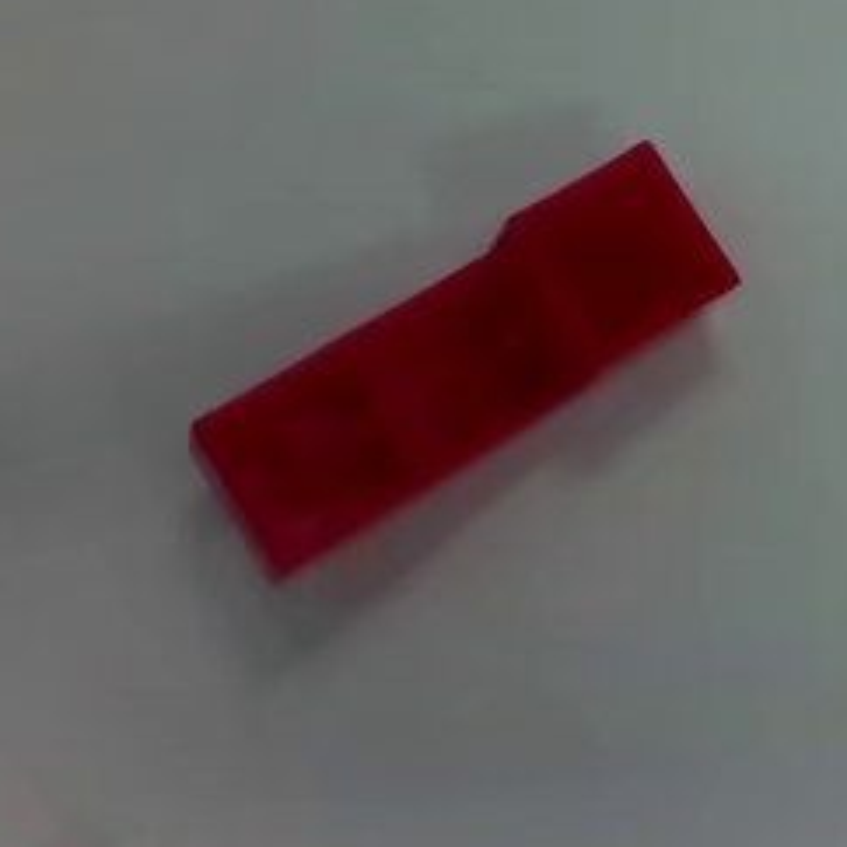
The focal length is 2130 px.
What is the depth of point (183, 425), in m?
0.200
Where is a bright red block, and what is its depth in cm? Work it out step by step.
Position in the image: (607, 264)
Edge pixels: (232, 506), (692, 211)
Size in pixels = sqrt((692 - 232)^2 + (506 - 211)^2) = 546 px
Physical size: about 4.8 cm
Distance from the camera = focal length * physical size / size in pixels = 2130 * 4.8 / 546 = 18.7 cm
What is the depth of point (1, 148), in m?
0.203
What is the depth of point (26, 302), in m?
0.201
